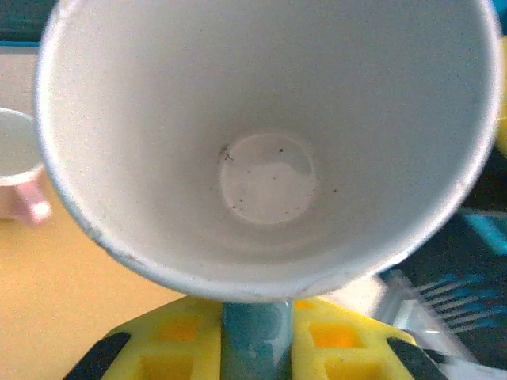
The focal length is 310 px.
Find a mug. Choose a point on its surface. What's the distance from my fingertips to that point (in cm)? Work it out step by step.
Where the fingertips would meet: at (257, 302), depth ~ 9.3 cm
Mug: at (24, 203), depth ~ 28.9 cm
Ahead = object depth - fingertip depth = 28.9 - 9.3 = 19.6 cm
Right of the fingertips ~ -21.9 cm
Down from the fingertips ~ -2.1 cm
Distance = sqrt(ahead**2 + right**2 + down**2) = sqrt(19.6**2 + (-21.9)**2 + (-2.1)**2) = 29.5 cm
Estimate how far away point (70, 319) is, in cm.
33.0
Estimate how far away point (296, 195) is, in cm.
11.4
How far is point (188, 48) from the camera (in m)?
0.083
